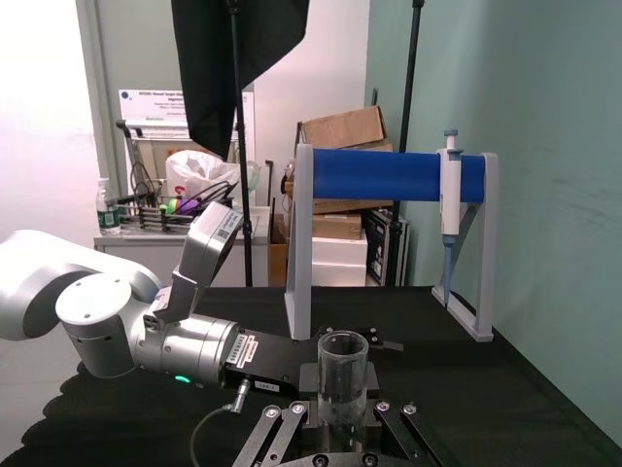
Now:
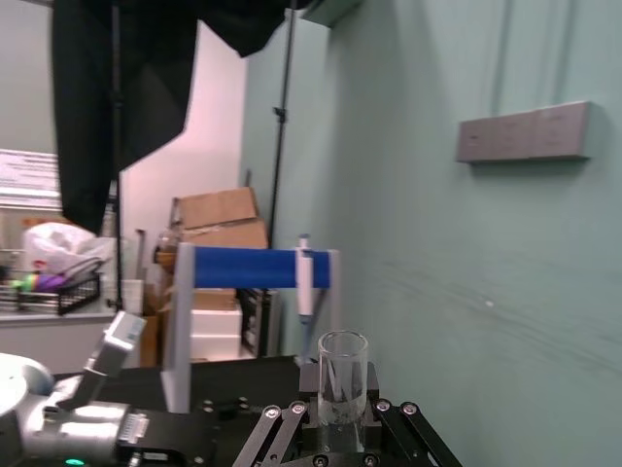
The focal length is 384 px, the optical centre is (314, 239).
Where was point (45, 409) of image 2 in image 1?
[144, 317]
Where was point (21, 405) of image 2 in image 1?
[126, 310]
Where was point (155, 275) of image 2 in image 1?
[283, 205]
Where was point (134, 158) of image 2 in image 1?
[255, 74]
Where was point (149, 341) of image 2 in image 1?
[278, 267]
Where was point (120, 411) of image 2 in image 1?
[226, 329]
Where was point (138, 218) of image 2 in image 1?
[265, 149]
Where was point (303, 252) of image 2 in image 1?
[450, 154]
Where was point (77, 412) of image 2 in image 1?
[181, 325]
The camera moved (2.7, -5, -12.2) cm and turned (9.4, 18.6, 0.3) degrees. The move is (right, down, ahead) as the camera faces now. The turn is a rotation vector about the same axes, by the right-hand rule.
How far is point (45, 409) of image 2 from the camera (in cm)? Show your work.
Match in image 1: (144, 317)
Lens distortion: small
Without the rotation = (144, 317) rotated by (-9.4, -18.6, -0.3) degrees = (-54, 417)
Parallax in x = -54 − 45 = -99 px
Pixels from centre = -54 − 314 = -368 px
Depth = (focal length × move right − pixels from centre × move ahead) / parallax = (384 × 2.7 − (-368) × (-12.2)) / (-99) = (1036.8 − 4489.6) / (-99) = -3452.8 / (-99) = 34.9 cm
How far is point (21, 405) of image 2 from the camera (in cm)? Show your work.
Match in image 1: (126, 310)
Lens distortion: small
Without the rotation = (126, 310) rotated by (-9.4, -18.6, -0.3) degrees = (-83, 410)
Parallax in x = -83 − 21 = -104 px
Pixels from centre = -83 − 314 = -397 px
Depth = (focal length × move right − pixels from centre × move ahead) / parallax = (384 × 2.7 − (-397) × (-12.2)) / (-104) = (1036.8 − 4843.4) / (-104) = -3806.6 / (-104) = 36.6 cm
